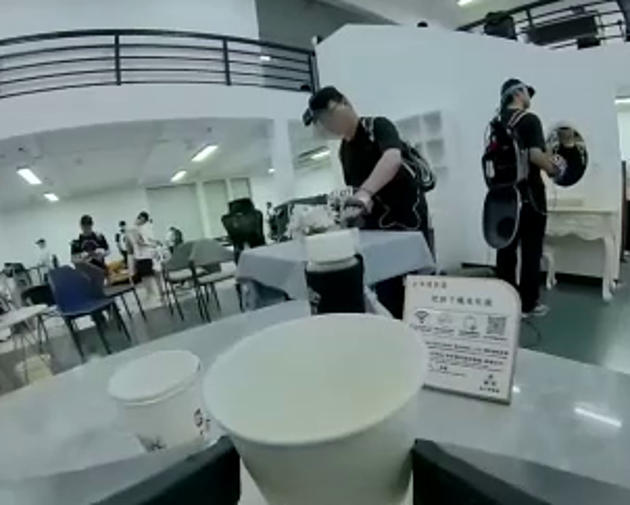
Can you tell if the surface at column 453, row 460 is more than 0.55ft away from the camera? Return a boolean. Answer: False
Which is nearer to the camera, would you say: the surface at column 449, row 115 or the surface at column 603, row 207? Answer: The surface at column 603, row 207.
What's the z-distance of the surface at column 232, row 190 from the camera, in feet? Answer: Approximately 18.5ft.
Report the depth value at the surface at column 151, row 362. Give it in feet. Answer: Approximately 0.8ft.
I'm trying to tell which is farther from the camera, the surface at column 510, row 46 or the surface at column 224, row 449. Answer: The surface at column 510, row 46.
